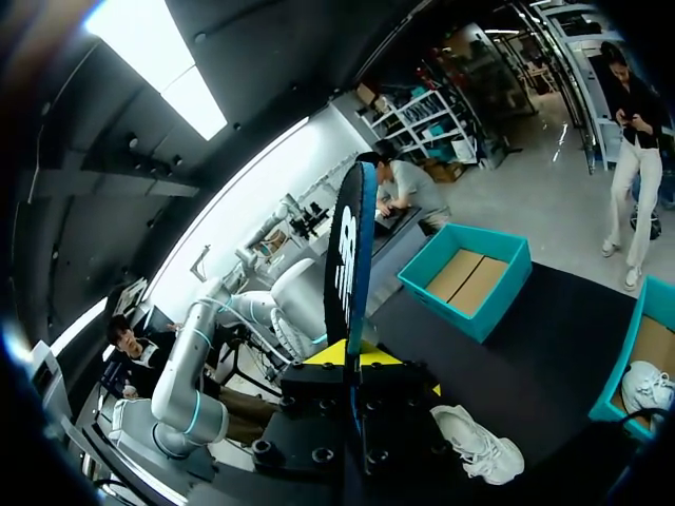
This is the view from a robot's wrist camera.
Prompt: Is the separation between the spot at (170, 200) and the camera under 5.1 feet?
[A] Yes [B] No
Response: [B]

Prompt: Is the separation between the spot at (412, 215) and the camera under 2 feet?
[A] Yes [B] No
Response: [B]

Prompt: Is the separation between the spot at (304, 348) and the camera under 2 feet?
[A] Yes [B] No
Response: [A]

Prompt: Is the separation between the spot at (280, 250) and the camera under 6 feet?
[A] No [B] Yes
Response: [A]

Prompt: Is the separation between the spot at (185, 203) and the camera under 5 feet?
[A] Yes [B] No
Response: [B]

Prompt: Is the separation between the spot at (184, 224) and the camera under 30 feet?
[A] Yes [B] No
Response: [A]

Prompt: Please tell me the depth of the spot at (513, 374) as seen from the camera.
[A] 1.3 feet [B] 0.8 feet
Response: [A]

